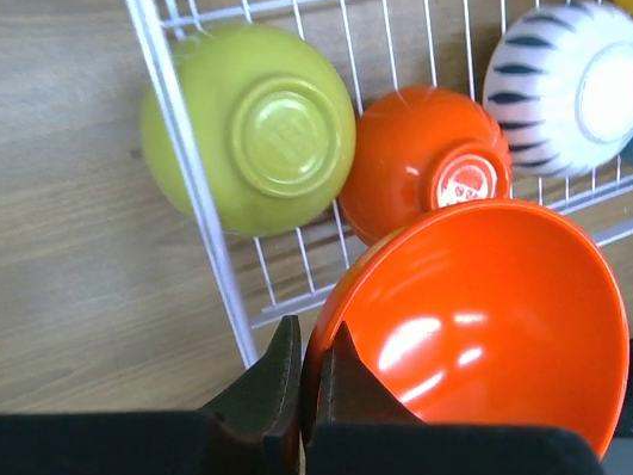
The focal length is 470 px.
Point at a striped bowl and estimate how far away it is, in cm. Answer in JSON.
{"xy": [568, 81], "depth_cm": 26.5}
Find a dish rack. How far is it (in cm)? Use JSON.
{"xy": [390, 31], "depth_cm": 31.3}
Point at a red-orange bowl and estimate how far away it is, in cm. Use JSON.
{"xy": [483, 312], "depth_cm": 17.8}
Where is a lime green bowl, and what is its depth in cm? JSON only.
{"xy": [268, 103], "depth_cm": 19.9}
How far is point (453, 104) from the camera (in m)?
0.259
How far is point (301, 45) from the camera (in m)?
0.209
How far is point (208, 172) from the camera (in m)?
0.205
